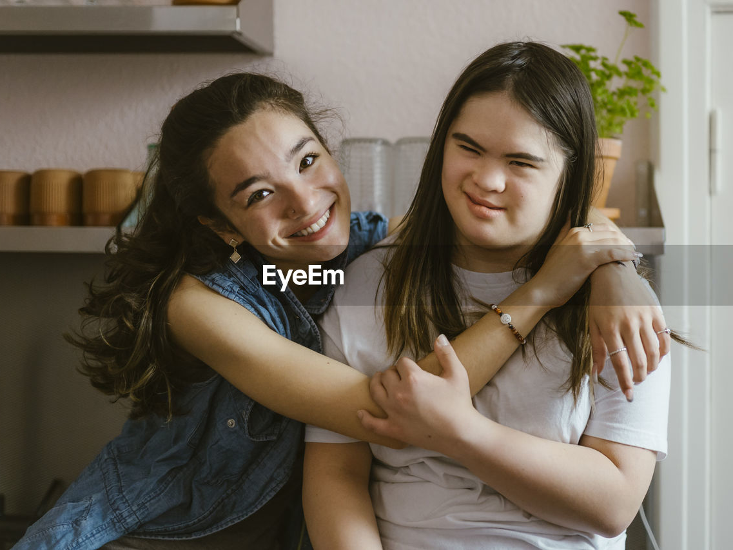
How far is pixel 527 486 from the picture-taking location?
0.79m

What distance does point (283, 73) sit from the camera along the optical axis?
145cm

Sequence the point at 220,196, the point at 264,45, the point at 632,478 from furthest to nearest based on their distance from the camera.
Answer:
the point at 264,45 → the point at 220,196 → the point at 632,478

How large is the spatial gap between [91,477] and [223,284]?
396 mm

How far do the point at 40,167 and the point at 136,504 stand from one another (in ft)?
3.07

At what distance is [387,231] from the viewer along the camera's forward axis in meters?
1.18

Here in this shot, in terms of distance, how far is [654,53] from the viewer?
1.36 metres

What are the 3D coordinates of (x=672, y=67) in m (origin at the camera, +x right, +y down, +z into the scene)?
(0.64, -0.44, 1.36)

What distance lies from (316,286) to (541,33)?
0.78 meters

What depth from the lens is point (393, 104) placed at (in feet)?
4.77

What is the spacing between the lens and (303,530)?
1056 millimetres

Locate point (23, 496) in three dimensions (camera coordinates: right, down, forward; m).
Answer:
(-0.87, 0.56, 1.64)

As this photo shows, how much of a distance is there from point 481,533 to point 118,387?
580 mm

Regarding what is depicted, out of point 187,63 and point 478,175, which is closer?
point 478,175

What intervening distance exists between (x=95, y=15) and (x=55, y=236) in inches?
16.9

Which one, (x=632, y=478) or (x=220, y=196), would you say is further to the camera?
(x=220, y=196)

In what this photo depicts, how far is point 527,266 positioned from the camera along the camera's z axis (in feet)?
3.17

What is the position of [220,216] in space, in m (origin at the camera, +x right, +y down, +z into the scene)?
(-0.22, -0.09, 0.99)

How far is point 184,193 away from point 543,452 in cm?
64

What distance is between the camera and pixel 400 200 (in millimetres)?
1405

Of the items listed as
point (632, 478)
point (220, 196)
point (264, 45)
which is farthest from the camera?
point (264, 45)

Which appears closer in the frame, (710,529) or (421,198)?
(421,198)

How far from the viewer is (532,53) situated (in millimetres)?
894
